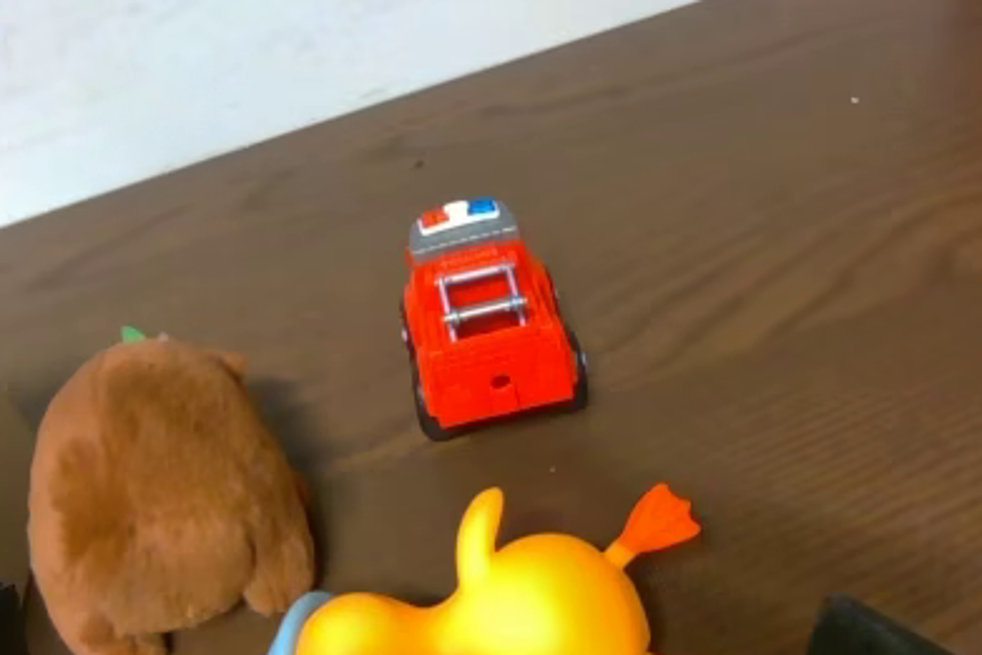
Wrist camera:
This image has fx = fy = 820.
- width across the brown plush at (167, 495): 81 mm
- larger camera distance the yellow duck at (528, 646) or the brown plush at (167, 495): the brown plush
